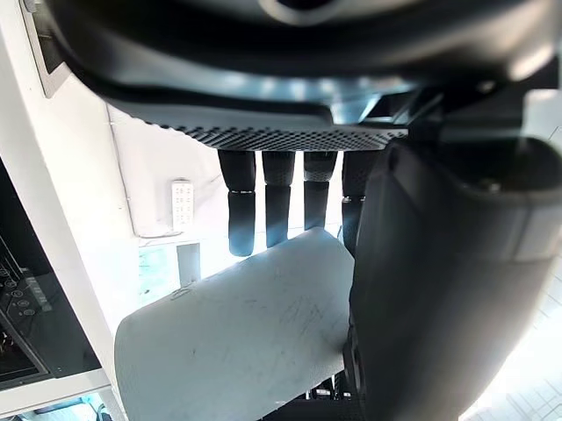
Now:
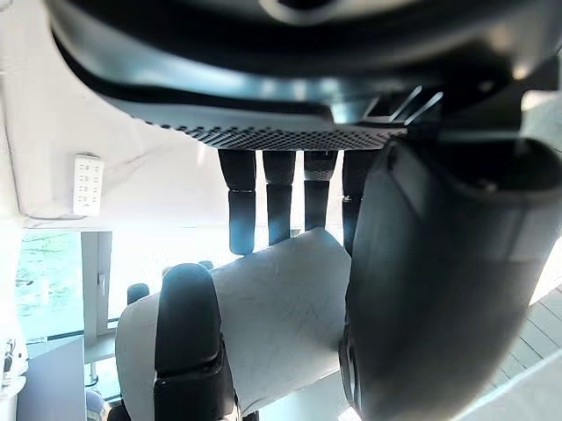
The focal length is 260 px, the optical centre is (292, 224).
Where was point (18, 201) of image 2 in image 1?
[133, 225]
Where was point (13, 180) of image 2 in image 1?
[128, 208]
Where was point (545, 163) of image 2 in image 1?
on the gripper
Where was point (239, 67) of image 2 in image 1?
on the gripper
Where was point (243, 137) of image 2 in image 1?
on the gripper
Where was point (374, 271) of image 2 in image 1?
on the gripper
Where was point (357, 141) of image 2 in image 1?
on the gripper
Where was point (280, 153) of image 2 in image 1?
on the gripper
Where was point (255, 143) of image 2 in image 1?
on the gripper
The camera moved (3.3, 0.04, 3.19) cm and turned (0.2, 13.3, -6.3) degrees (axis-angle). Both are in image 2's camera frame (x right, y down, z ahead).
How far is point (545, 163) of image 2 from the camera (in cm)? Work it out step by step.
Match in image 1: it moves with the camera, so can't triangulate
Depth by eye ≈ 4.1 cm
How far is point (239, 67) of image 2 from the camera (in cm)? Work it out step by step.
Match in image 1: it moves with the camera, so can't triangulate
Depth by eye ≈ 4.5 cm
